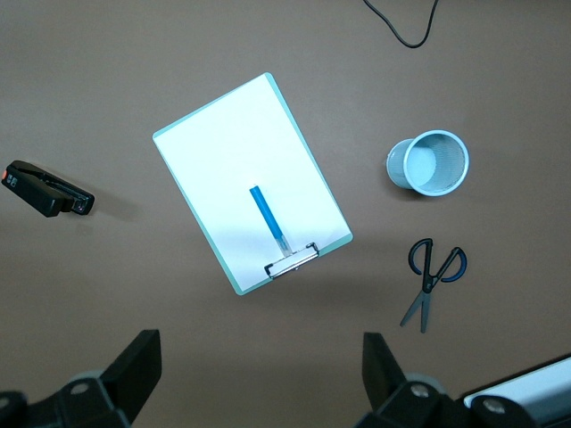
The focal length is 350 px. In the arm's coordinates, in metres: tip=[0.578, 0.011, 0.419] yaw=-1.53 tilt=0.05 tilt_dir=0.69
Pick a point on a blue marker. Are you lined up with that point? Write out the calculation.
Blue marker: at (282, 242)
Where the gripper would land: (286, 232)
Error right in the image ≈ -0.007 m
Error up in the image ≈ -0.018 m
Image right, in the arm's axes = (cos(yaw), sin(yaw)) = (cos(-1.53), sin(-1.53)) = (0.041, -0.999)
Image up, in the arm's axes = (-sin(yaw), cos(yaw)) = (0.999, 0.041)
Move = error right · image right + error up · image up = -0.007 · (0.041, -0.999) + (-0.018) · (0.999, 0.041) = (-0.018, 0.006) m
Target = tip + move = (0.578, 0.011) + (-0.018, 0.006) = (0.560, 0.017) m
Distance to move = √((-0.018)² + 0.006²) = 0.019 m
Lined up (within 0.02 m)? 0.019 < 0.02, so yes
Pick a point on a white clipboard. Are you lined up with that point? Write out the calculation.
White clipboard: at (241, 143)
Where the gripper would land: (286, 232)
Error right in the image ≈ -0.072 m
Error up in the image ≈ 0.149 m
Image right, in the arm's axes = (cos(yaw), sin(yaw)) = (cos(-1.53), sin(-1.53)) = (0.041, -0.999)
Image up, in the arm's axes = (-sin(yaw), cos(yaw)) = (0.999, 0.041)
Move = error right · image right + error up · image up = -0.072 · (0.041, -0.999) + 0.149 · (0.999, 0.041) = (0.146, 0.078) m
Target = tip + move = (0.578, 0.011) + (0.146, 0.078) = (0.724, 0.089) m
Distance to move = √(0.146² + 0.078²) = 0.166 m
Lined up (within 0.02 m)? 0.166 ≥ 0.02, so no
